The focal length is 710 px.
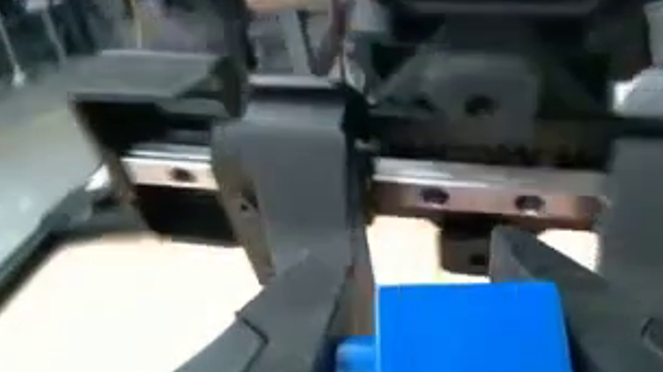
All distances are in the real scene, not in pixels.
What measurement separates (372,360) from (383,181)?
0.276 ft

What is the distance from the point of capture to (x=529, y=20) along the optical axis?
0.475 ft

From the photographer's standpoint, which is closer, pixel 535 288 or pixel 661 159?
pixel 535 288

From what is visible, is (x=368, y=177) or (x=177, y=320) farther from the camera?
(x=177, y=320)

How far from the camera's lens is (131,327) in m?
0.507

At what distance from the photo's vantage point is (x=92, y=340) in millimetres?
505

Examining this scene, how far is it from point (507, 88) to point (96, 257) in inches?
21.38

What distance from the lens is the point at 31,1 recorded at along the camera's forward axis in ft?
15.215

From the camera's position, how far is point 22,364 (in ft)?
1.632

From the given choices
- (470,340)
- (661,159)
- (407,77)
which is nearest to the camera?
(470,340)

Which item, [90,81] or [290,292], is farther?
[90,81]

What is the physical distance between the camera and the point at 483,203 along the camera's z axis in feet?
0.504

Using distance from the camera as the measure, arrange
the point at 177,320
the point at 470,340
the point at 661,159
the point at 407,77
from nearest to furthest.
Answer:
1. the point at 470,340
2. the point at 661,159
3. the point at 407,77
4. the point at 177,320

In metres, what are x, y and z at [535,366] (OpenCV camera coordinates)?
(0.020, 0.018, 0.070)

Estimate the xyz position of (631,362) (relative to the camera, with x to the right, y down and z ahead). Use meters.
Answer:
(0.028, 0.016, 0.065)

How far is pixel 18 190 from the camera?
137.34 inches

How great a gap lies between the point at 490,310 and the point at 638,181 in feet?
0.209

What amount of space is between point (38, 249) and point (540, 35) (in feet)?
1.952

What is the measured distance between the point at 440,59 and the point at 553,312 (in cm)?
8.3

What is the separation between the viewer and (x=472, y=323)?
74 mm

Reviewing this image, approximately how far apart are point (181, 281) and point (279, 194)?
1.398 ft

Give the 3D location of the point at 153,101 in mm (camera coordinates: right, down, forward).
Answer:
(-38, -18, 149)

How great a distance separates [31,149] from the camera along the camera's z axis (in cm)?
403.0
